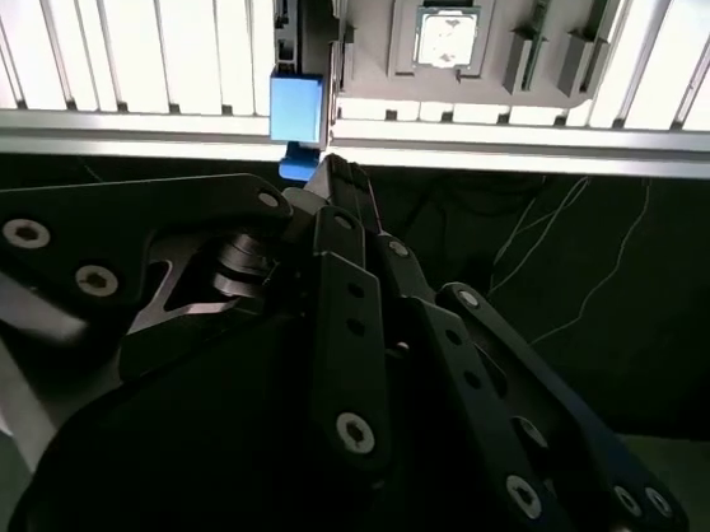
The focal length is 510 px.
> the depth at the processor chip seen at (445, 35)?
It's about 31.0 centimetres away.
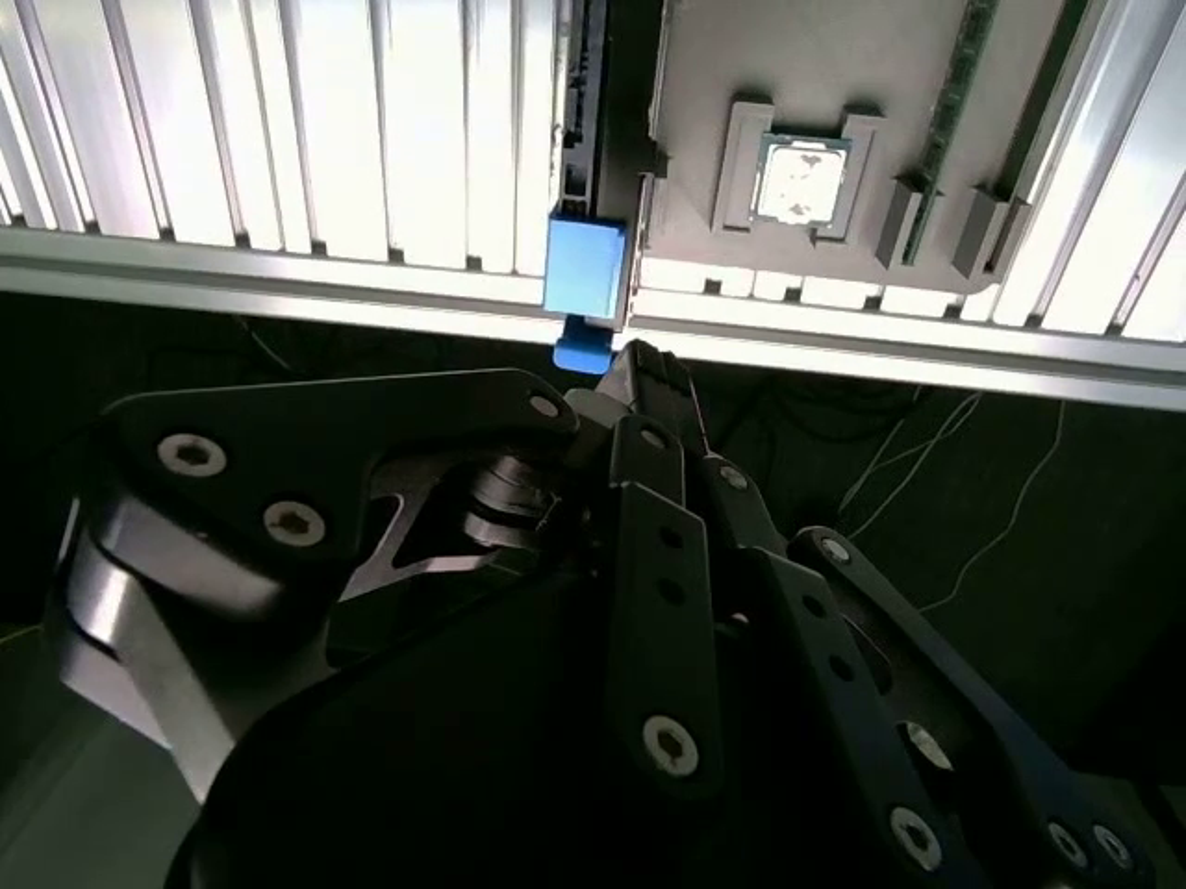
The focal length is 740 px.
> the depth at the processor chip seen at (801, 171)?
It's about 31.2 centimetres away.
